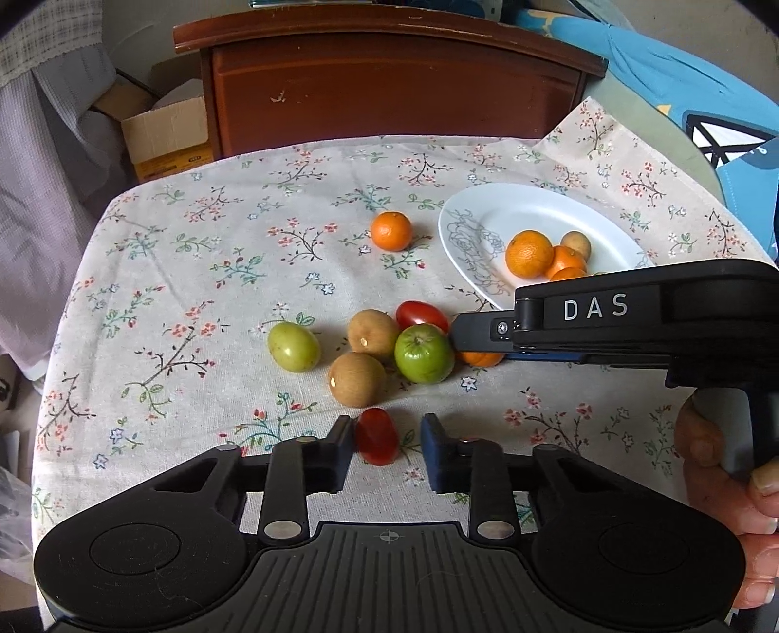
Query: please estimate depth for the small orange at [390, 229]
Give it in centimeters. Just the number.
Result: 24.3
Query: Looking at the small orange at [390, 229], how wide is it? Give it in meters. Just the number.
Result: 0.029
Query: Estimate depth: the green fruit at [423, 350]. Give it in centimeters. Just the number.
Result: 17.4
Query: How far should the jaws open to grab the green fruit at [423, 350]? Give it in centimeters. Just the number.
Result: 2.8
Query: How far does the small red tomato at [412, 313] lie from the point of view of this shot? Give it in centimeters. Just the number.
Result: 20.0
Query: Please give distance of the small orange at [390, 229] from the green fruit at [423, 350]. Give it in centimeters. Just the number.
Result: 10.7
